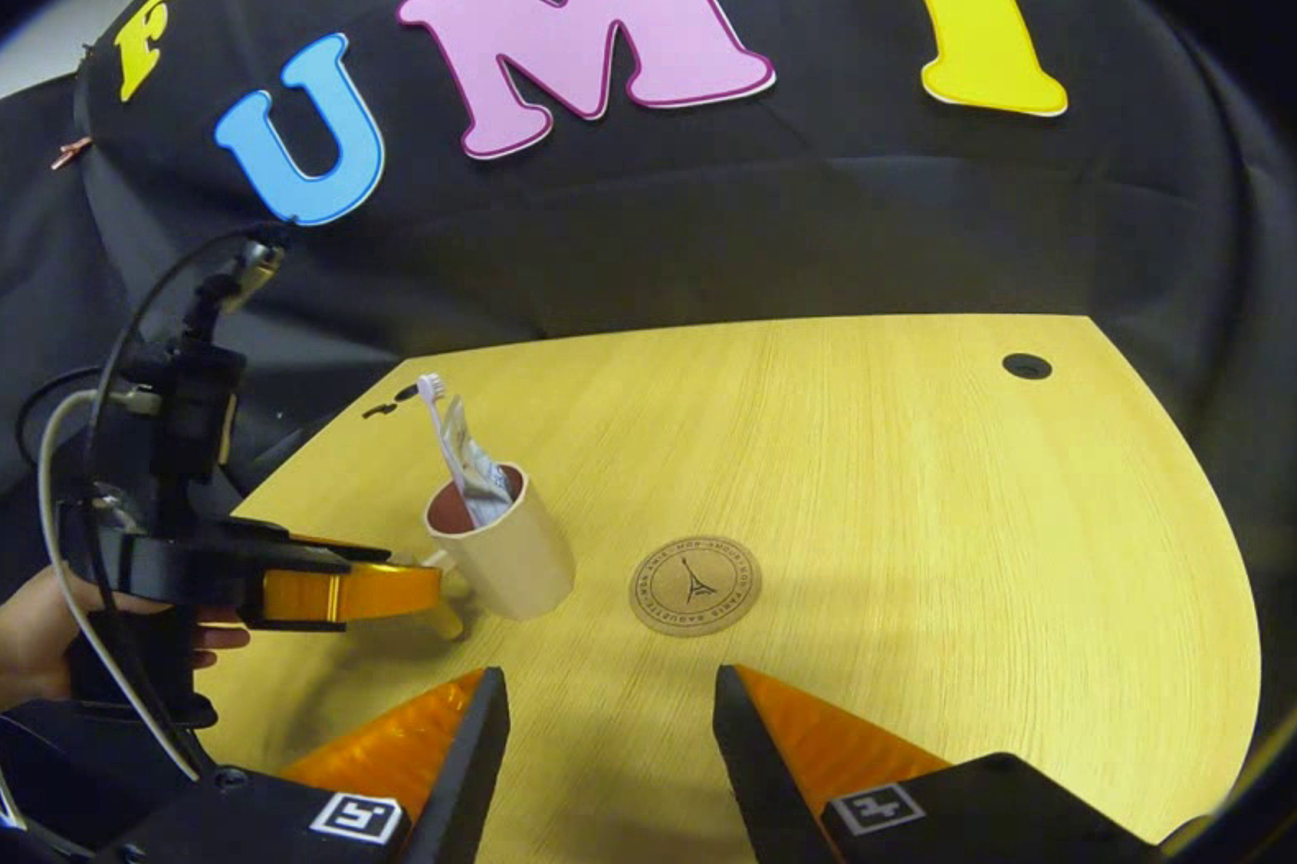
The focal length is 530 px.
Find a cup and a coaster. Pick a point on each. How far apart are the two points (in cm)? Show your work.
Cup: at (511, 554), depth ~ 31.8 cm
Coaster: at (695, 579), depth ~ 32.8 cm
Difference across the image ~ 11.9 cm
Depth difference = 32.8 - 31.8 = 1.0 cm
Distance = sqrt(difference across the image**2 + depth difference**2) = sqrt(11.9**2 + 1.0**2) = 11.9 cm
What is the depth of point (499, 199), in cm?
58.5
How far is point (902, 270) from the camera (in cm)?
49.4
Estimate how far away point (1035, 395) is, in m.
0.345
